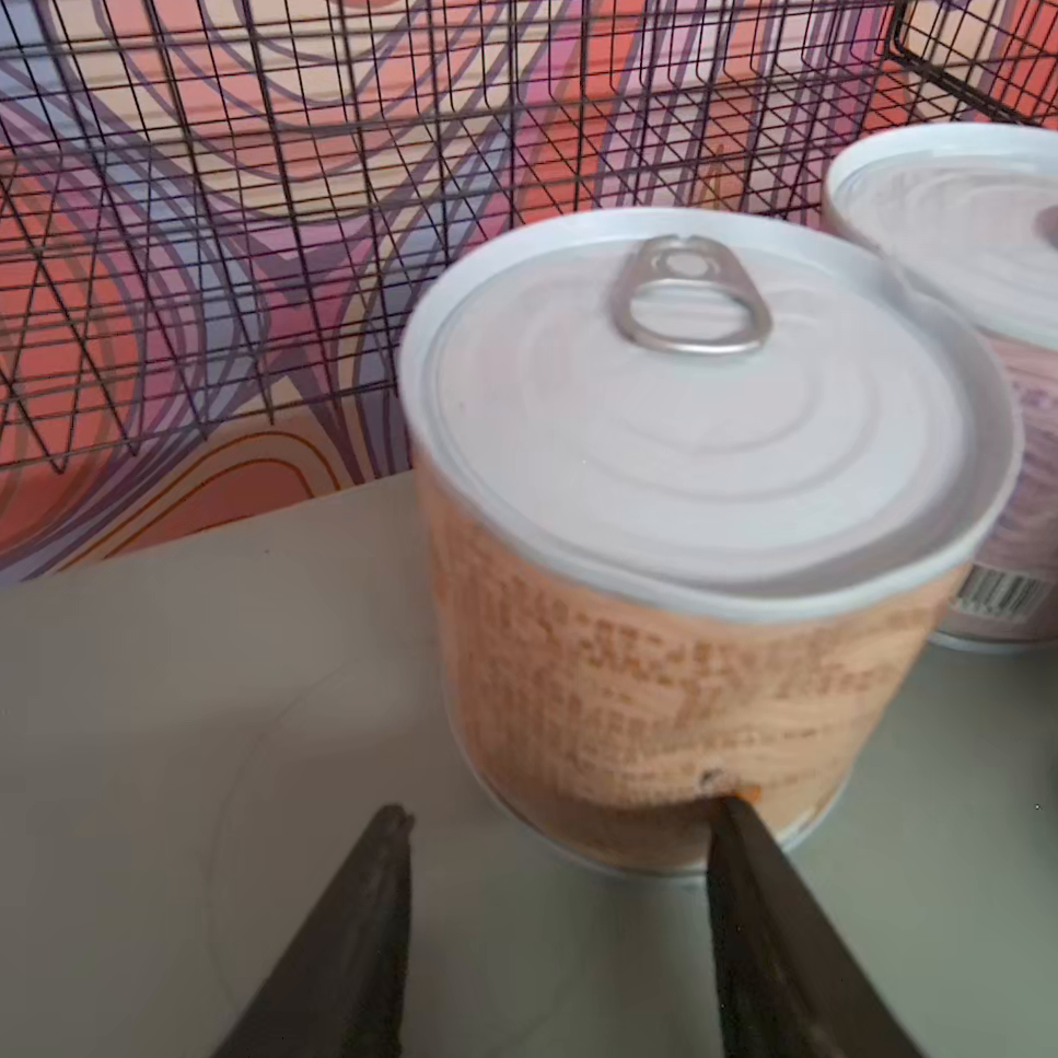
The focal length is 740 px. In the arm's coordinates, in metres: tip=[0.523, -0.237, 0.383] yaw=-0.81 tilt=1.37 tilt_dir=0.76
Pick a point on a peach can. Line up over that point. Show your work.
Peach can: pixel (684, 583)
Going straight down, the gripper lands at: (550, 911)
Gap right in the picture ~ 0.012 m
Gap up in the picture ~ 0.004 m
Picture right, in the arm's axes = (cos(yaw), sin(yaw)) = (cos(-0.81), sin(-0.81)) = (0.689, -0.724)
Picture up, in the arm's axes = (-sin(yaw), cos(yaw)) = (0.724, 0.689)
Move = gap right * picture right + gap up * picture up = 0.012 * (0.689, -0.724) + 0.004 * (0.724, 0.689) = (0.011, -0.006) m
New position = tip + move = (0.523, -0.237) + (0.011, -0.006) = (0.534, -0.243) m
Length of the move = sqrt(0.011**2 + (-0.006)**2) = 0.013 m
Lined up to begin with (within 0.02 m)? 0.013 < 0.02, so yes
